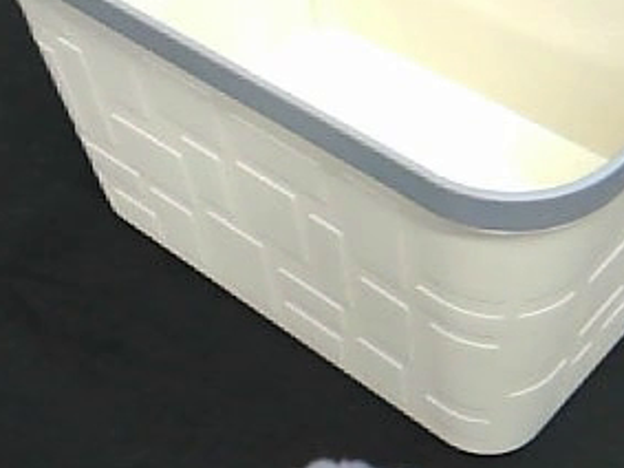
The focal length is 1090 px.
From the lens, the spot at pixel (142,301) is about 625 millimetres away.
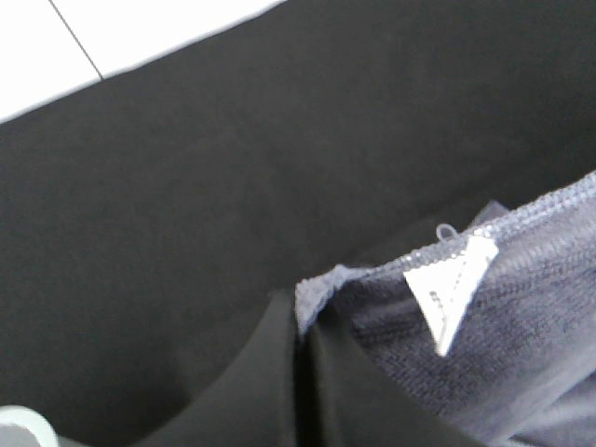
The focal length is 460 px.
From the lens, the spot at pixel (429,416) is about 66 millimetres away.
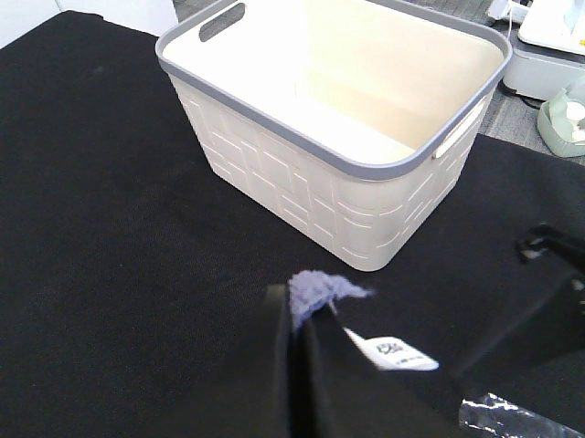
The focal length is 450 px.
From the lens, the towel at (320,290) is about 111 millimetres away.
